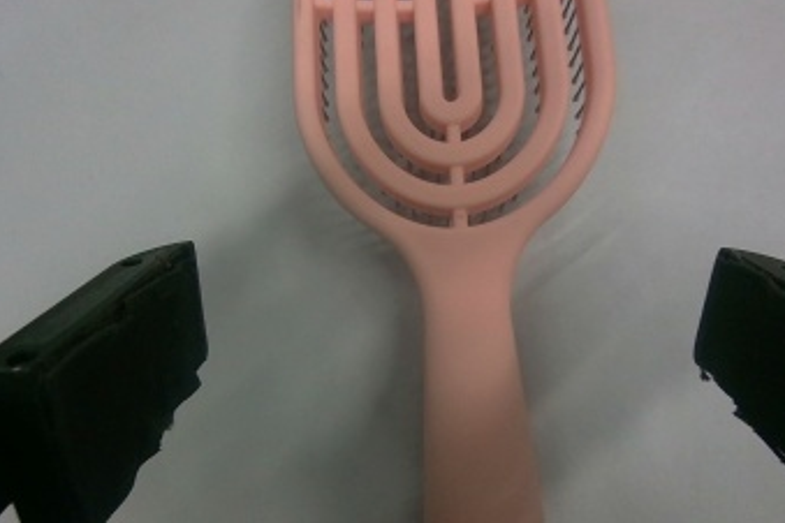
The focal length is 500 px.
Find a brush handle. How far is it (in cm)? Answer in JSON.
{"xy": [482, 489], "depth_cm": 10.1}
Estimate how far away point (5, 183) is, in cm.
16.2
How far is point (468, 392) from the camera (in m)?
0.106
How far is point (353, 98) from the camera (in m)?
0.117
